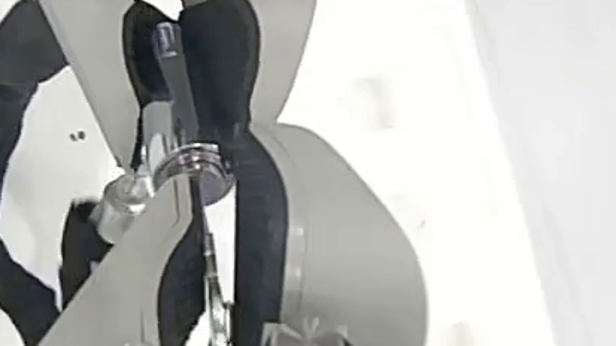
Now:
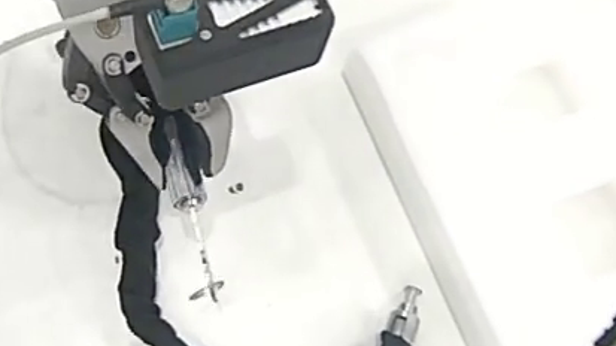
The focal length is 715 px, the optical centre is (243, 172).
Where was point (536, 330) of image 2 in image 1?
hidden
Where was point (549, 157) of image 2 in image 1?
[364, 163]
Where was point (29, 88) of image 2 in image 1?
out of view
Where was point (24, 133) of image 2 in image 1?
out of view
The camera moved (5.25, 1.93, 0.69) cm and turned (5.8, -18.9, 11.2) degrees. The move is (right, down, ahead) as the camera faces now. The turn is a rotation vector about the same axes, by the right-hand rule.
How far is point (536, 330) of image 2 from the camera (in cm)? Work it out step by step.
Match in image 1: hidden, so can't triangulate
Depth: about 40.9 cm
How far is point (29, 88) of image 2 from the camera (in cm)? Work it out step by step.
Match in image 1: out of view, so can't triangulate
Depth: about 47.5 cm
